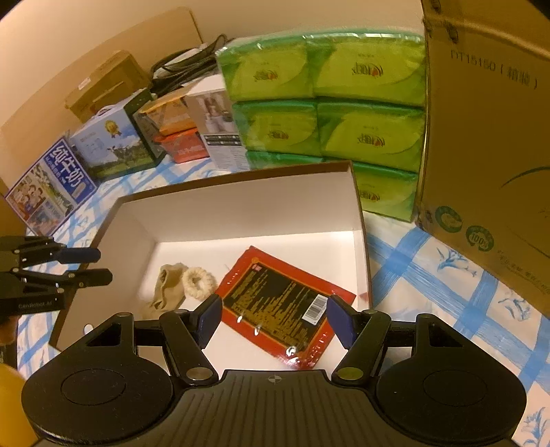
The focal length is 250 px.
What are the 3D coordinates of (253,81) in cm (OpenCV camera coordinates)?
(-2.7, -20.5, 29.2)

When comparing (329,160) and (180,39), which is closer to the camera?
(329,160)

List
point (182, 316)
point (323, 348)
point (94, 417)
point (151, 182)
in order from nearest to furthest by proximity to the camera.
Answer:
point (94, 417)
point (182, 316)
point (323, 348)
point (151, 182)

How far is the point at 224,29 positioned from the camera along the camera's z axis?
1032 millimetres

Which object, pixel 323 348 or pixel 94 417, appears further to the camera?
pixel 323 348

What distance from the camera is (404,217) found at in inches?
12.65

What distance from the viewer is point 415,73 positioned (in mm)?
190

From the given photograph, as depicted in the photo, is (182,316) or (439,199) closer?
(182,316)

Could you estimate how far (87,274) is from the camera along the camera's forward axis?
20.5 centimetres

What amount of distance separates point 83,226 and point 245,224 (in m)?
0.53

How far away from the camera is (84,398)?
1.48 inches

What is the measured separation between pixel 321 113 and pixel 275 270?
0.677 ft

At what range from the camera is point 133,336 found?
7.1cm

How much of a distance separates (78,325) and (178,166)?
45.7 cm

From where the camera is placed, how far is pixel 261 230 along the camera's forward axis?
36.3 cm

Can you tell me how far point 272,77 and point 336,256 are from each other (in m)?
0.24

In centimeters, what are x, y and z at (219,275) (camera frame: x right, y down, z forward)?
(-7.6, 5.2, 35.3)

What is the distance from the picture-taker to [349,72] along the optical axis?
228 mm

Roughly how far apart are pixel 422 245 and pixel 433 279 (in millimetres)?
50

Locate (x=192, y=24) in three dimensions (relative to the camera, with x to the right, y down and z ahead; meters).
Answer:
(-0.510, -1.328, 1.127)

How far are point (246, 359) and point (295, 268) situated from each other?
5.09 inches

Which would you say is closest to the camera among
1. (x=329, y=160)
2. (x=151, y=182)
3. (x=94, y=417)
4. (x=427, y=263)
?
(x=94, y=417)

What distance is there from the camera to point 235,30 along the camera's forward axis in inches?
38.88
